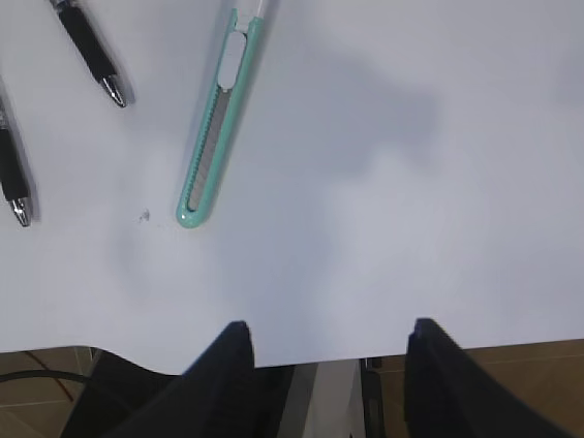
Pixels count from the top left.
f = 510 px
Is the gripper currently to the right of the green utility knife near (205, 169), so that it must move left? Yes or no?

Yes.

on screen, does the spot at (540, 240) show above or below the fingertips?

Above.

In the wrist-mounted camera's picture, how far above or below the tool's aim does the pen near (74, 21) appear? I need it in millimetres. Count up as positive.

62

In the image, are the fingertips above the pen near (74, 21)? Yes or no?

No.

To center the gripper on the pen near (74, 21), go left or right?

left

